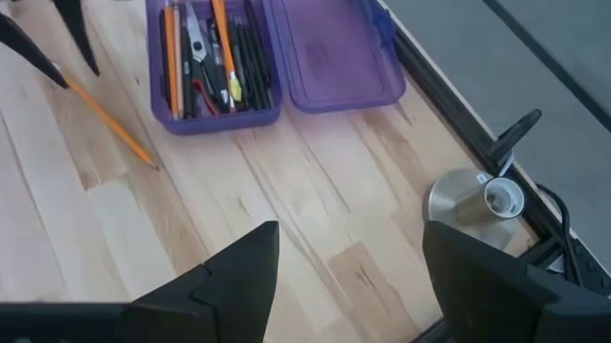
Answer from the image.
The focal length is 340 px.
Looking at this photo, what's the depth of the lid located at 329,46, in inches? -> 17 inches
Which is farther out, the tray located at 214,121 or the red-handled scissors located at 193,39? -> the red-handled scissors
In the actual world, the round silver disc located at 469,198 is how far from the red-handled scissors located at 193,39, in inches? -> 15 inches
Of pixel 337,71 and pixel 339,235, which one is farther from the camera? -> pixel 337,71
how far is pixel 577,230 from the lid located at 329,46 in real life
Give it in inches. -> 55 inches
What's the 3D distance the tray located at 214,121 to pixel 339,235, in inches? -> 7 inches
